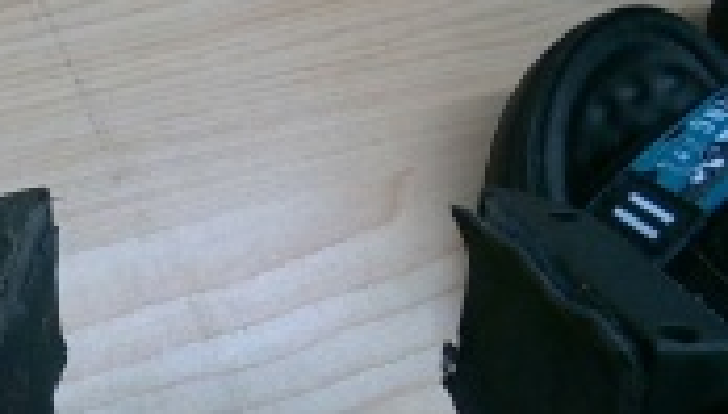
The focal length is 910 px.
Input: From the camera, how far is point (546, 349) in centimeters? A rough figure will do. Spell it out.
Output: ten centimetres
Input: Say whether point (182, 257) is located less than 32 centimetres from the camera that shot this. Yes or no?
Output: yes
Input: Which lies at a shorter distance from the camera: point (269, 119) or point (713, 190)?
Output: point (713, 190)
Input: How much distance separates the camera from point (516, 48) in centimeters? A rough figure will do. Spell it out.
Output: twenty-eight centimetres
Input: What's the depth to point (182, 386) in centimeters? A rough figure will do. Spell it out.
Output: nineteen centimetres
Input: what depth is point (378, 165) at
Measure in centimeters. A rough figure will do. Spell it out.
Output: twenty-four centimetres
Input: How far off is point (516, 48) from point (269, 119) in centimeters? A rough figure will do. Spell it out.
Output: eight centimetres
